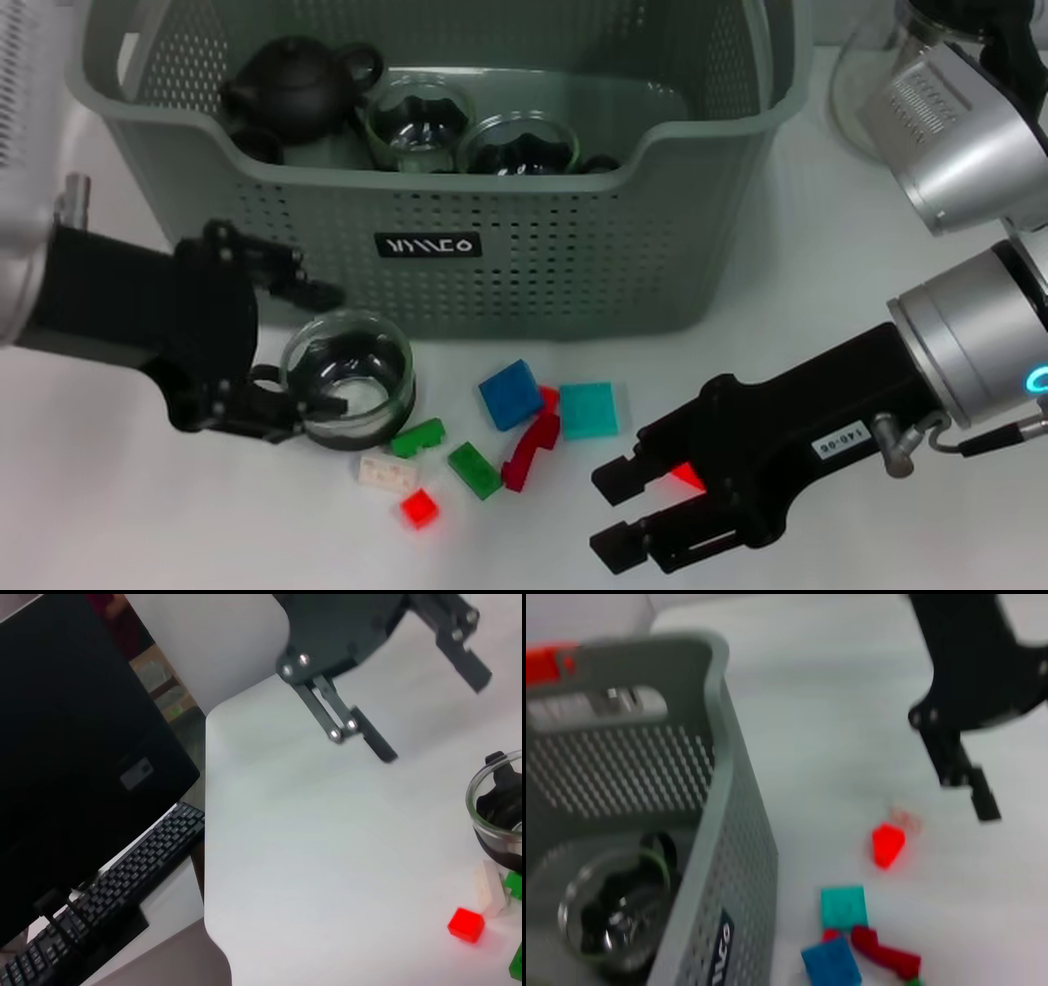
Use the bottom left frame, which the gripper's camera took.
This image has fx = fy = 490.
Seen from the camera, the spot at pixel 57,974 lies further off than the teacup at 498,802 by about 413 mm.
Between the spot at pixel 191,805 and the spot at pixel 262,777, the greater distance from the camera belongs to the spot at pixel 191,805.
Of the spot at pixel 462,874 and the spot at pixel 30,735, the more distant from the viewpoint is the spot at pixel 30,735.
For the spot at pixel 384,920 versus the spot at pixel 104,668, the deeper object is the spot at pixel 104,668.
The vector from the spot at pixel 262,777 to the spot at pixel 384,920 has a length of 234 mm.
